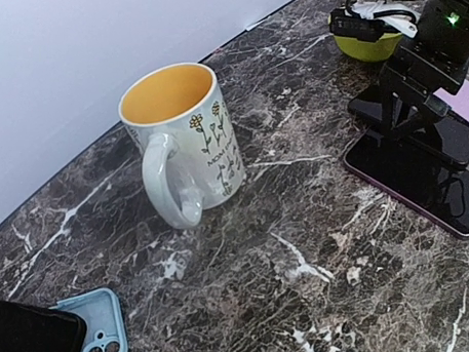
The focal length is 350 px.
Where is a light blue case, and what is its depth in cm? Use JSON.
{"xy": [98, 306], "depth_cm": 31.1}
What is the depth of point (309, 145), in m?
0.357
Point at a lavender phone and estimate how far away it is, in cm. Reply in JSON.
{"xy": [451, 197], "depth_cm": 25.6}
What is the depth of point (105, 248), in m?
0.358
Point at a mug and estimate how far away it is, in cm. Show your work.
Pixel: (193, 182)
Edge pixels: (158, 70), (207, 207)
Span in pixels = sqrt((207 - 158)**2 + (207 - 70)**2) = 145 px
Physical span ~ 13.7 cm
Depth = focal length * physical span / span in pixels = 350 * 13.7 / 145 = 33.1 cm
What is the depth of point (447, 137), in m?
0.289
